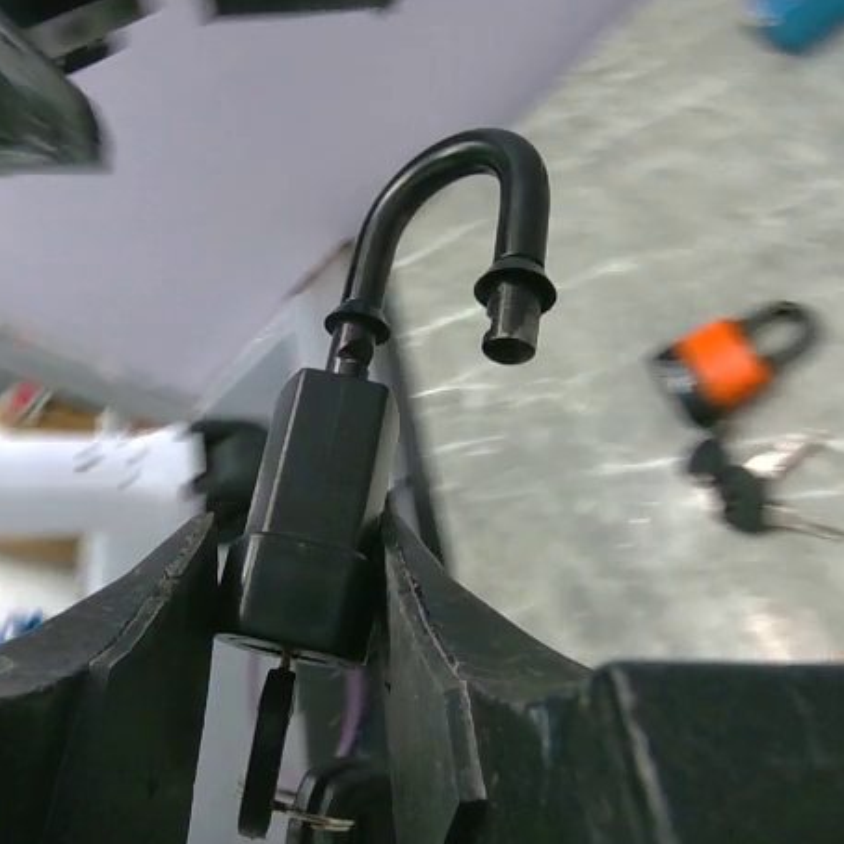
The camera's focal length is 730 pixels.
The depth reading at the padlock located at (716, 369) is 35.8 centimetres.
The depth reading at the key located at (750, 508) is 33.9 centimetres.
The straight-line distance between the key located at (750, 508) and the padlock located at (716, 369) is 7.0 centimetres.
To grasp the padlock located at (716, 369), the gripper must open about 4.1 centimetres.
